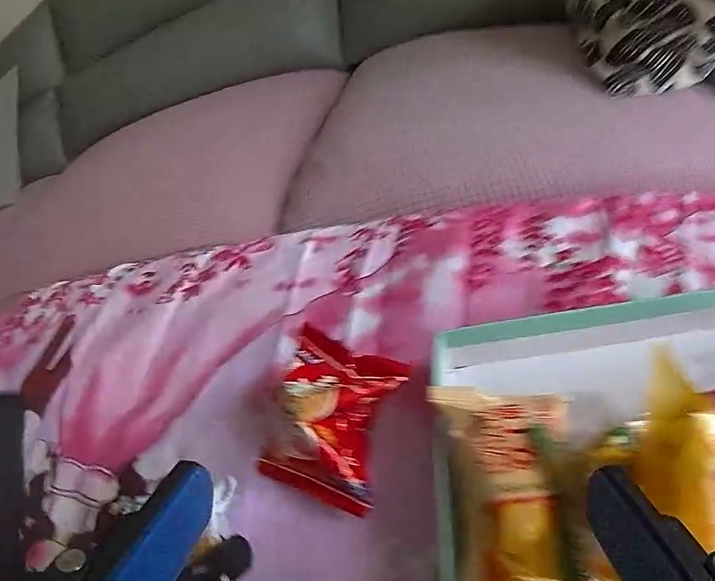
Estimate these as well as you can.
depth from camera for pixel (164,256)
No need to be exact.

It's about 45 centimetres away.

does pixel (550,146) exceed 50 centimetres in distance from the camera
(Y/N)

N

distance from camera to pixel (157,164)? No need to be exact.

62 centimetres or so.

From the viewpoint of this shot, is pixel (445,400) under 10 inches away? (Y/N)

Y

